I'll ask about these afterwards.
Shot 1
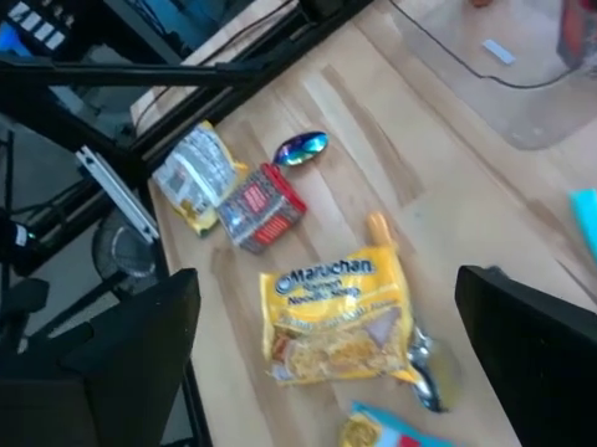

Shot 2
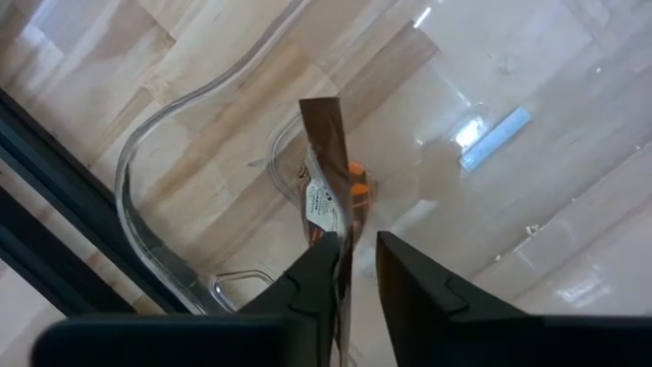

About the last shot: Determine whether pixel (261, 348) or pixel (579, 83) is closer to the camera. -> Pixel (261, 348)
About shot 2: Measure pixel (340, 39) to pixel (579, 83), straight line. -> Roughly 12.9 cm
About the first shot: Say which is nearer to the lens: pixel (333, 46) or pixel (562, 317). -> Pixel (562, 317)
